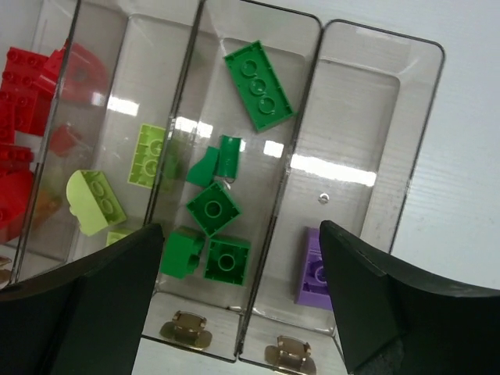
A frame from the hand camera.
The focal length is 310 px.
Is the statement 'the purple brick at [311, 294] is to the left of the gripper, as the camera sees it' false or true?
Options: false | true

false

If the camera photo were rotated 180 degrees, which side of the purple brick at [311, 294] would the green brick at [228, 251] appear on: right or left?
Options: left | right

right

